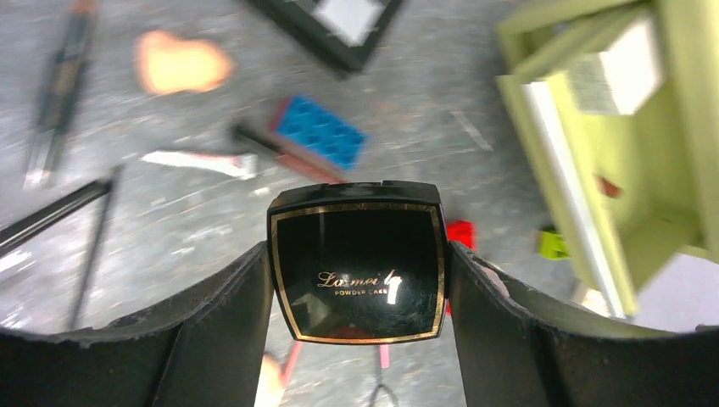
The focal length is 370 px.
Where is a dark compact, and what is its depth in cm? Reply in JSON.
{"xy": [358, 236], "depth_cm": 13.0}
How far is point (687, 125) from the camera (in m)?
0.285
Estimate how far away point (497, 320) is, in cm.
9.2
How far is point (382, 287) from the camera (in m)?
0.135
